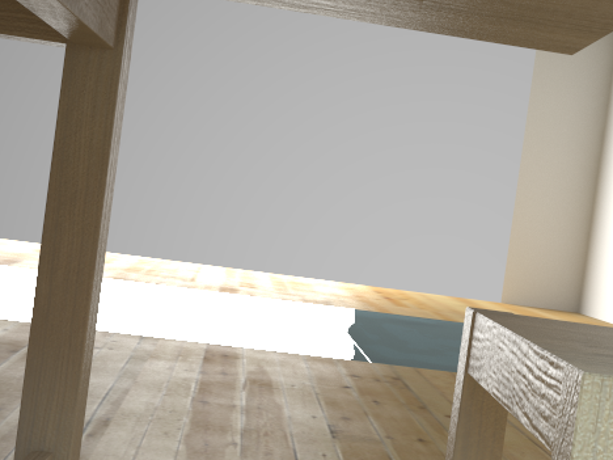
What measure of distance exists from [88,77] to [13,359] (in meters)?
2.21

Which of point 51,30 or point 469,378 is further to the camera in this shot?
point 51,30

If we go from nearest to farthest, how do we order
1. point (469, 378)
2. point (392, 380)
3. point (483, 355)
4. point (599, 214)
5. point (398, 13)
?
point (483, 355), point (469, 378), point (398, 13), point (392, 380), point (599, 214)

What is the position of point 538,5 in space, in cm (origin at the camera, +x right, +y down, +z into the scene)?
(22, -21, 108)

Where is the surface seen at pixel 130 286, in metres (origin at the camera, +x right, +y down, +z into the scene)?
(-0.91, 0.30, 6.17)

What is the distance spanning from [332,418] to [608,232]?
6.37m

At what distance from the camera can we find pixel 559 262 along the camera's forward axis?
30.5 feet

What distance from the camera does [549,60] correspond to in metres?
9.27

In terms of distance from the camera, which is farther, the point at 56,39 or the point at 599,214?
the point at 599,214

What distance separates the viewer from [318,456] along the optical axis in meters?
2.42

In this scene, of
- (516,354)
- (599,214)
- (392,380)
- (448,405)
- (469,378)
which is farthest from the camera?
(599,214)

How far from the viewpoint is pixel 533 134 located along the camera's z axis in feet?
30.4

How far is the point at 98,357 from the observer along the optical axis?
347cm

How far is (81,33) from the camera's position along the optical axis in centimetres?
106

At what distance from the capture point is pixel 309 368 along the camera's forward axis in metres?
3.79

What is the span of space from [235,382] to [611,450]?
2.79 meters

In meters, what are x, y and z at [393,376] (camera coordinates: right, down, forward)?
(0.29, 0.49, 3.85)

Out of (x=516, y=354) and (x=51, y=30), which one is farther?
(x=51, y=30)

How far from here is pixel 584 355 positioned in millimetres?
653

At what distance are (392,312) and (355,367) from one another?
2764 millimetres

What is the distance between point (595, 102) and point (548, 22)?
8454 mm

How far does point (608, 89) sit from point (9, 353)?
696 centimetres

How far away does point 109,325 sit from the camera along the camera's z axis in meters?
4.30
